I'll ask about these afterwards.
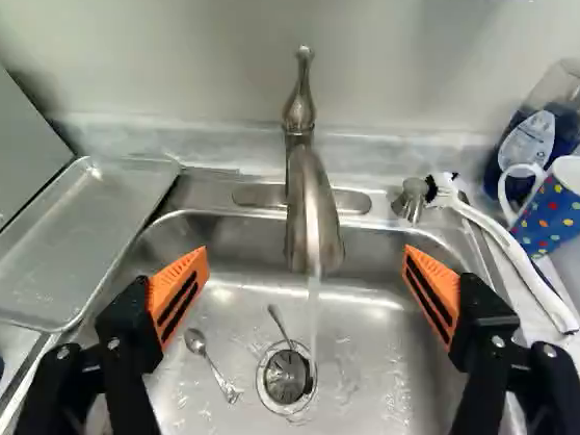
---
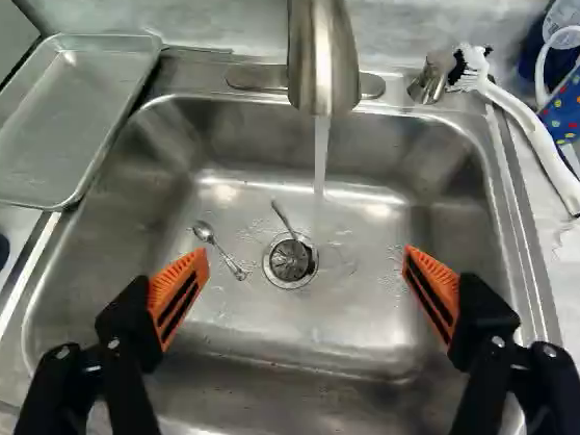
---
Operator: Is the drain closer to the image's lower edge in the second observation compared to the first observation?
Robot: No
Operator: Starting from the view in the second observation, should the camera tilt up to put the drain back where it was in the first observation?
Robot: Yes
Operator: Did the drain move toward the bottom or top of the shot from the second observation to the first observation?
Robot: Bottom
